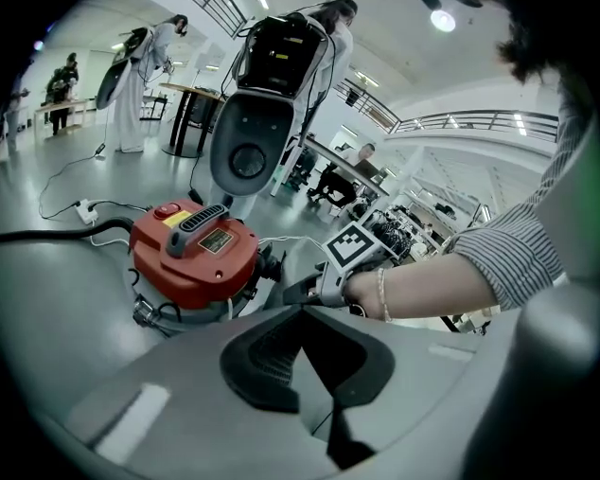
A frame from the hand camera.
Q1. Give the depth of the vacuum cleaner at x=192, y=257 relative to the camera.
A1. 19.2 centimeters.

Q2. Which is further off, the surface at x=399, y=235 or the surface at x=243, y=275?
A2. The surface at x=399, y=235.

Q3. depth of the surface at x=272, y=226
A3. 114.8 centimeters.

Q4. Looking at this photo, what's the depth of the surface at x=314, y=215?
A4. 184.7 centimeters.

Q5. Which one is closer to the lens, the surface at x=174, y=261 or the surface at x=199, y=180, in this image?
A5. The surface at x=174, y=261.

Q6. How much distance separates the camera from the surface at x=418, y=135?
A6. 250.0 centimeters.

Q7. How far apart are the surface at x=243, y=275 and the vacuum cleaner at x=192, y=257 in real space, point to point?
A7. 8.9 centimeters.

